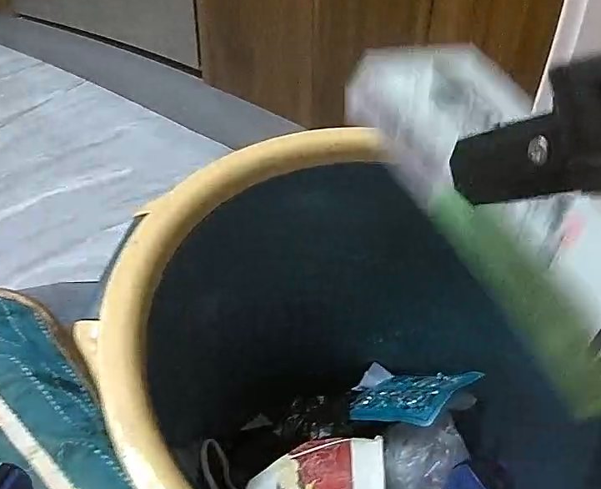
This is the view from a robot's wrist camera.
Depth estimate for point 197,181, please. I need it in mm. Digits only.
251
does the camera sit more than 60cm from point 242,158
No.
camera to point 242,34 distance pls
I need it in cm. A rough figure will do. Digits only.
57
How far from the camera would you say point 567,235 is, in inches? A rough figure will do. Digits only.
5
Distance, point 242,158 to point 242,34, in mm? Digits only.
363
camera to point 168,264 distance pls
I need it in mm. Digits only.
225
